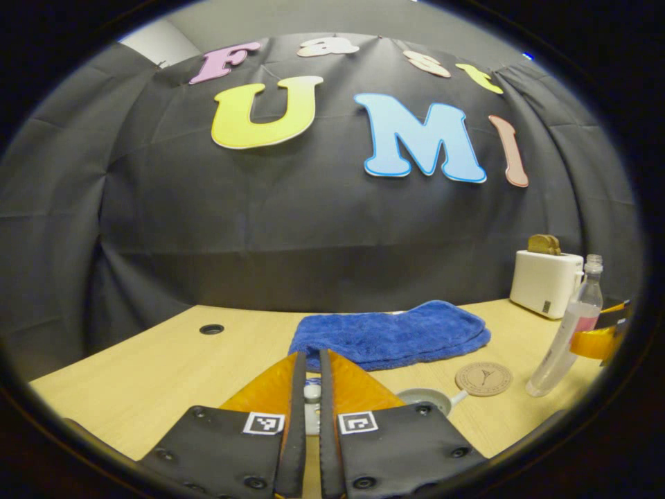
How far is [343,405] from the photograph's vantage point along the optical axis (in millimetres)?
73

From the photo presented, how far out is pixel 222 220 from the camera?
53.8cm

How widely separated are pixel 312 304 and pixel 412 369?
0.341 meters

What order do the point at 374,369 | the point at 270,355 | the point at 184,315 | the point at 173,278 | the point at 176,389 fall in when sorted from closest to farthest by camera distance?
1. the point at 176,389
2. the point at 374,369
3. the point at 270,355
4. the point at 184,315
5. the point at 173,278

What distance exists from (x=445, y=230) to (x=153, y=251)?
83.9cm

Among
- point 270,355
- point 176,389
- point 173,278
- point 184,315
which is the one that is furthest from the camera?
point 173,278

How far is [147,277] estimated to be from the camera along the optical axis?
0.521 metres

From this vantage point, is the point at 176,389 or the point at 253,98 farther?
the point at 253,98

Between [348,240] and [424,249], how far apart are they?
0.663 ft

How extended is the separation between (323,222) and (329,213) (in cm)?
3.0

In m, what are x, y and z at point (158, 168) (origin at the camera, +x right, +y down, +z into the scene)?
(-0.531, -0.294, 0.486)

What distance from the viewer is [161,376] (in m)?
0.209

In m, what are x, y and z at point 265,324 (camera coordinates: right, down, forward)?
(-0.155, 0.202, 0.478)

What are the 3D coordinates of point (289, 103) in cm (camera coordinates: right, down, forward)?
(-11.4, -49.0, 51.1)

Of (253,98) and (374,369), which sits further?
(253,98)

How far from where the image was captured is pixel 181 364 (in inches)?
10.19

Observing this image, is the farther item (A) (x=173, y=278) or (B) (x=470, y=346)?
(A) (x=173, y=278)

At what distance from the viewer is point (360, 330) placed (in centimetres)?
38.0

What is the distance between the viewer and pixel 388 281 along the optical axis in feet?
1.812

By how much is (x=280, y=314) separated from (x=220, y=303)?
0.200 m

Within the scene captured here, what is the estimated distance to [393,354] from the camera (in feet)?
1.005

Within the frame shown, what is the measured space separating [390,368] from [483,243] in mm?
466

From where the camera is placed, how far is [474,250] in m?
0.527
